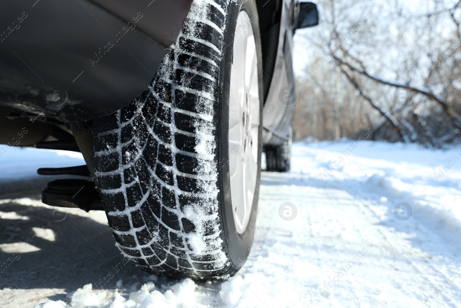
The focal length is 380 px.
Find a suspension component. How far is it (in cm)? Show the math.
Pixel: (72, 194)
Edge pixels: (43, 191), (100, 198)
Span in pixels = sqrt((100 - 43)^2 + (198 - 191)^2) = 57 px
True span: about 11.4 cm
Depth = focal length * true span / span in pixels = 380 * 11.4 / 57 = 76.0 cm
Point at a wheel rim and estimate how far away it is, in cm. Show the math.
Pixel: (243, 121)
Edge pixels: (241, 232), (243, 10)
Span in pixels = sqrt((243 - 241)^2 + (232 - 10)^2) = 222 px
True span: about 49.1 cm
Depth = focal length * true span / span in pixels = 380 * 49.1 / 222 = 84.0 cm
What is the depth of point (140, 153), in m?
0.625
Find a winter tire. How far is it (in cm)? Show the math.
Pixel: (279, 155)
Edge pixels: (271, 171), (291, 129)
Span in pixels = sqrt((291 - 271)^2 + (171 - 129)^2) = 47 px
True span: about 29.2 cm
Depth = focal length * true span / span in pixels = 380 * 29.2 / 47 = 236.1 cm
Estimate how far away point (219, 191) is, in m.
0.644
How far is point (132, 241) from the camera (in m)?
0.675
